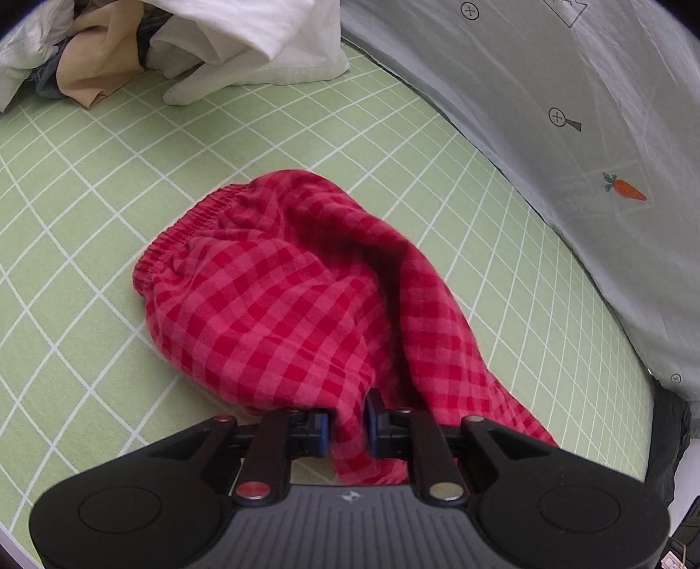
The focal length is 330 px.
Estimate the camera's range to pixel [351, 137]. (Unit: cm) Tell me briefly.
=> Looks like 30cm.
What's the range from the camera to pixel [550, 320]? (Unit: cm) Tell me briefly.
=> Approximately 35cm.
I need to know: is pixel [75, 309] nearer the camera than pixel [526, 476] is?
=> No.
Is distance camera to pixel [549, 212] smaller than 20cm?
=> No.
Could you estimate how far pixel [231, 338] is from the camera? (Unit: cm) Tell me briefly.
=> Around 12cm.
